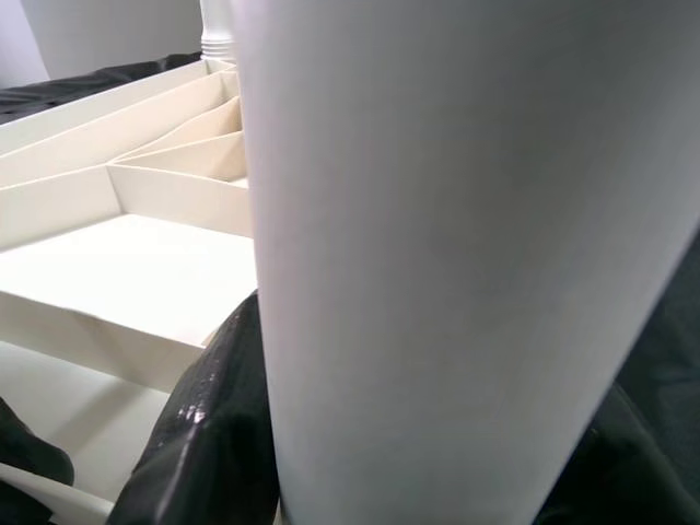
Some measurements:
Tell me the distance from the camera to the surface at <362, 142>.
(A) 15.8 centimetres
(B) 8.3 centimetres
(C) 4.3 centimetres
(D) 2.3 centimetres
Answer:
C
Tell me the distance from the camera to the surface at <79, 386>.
(A) 8.7 centimetres
(B) 68.5 centimetres
(C) 17.3 centimetres
(D) 34.4 centimetres
Answer:
C
Tell me the distance from the camera to the surface at <653, 205>.
(A) 1.7 centimetres
(B) 4.2 centimetres
(C) 2.6 centimetres
Answer:
B
Tell me the distance from the camera to the surface at <190, 384>.
(A) 6.3 centimetres
(B) 23.0 centimetres
(C) 12.0 centimetres
(D) 44.2 centimetres
Answer:
A
Tell me the distance from the camera to the surface at <195, 378>.
(A) 11.5 centimetres
(B) 38.3 centimetres
(C) 6.3 centimetres
(D) 20.9 centimetres
Answer:
C
Tell me the distance from the camera to the surface at <266, 364>.
(A) 1.2 centimetres
(B) 6.0 centimetres
(C) 3.6 centimetres
(D) 2.1 centimetres
Answer:
B
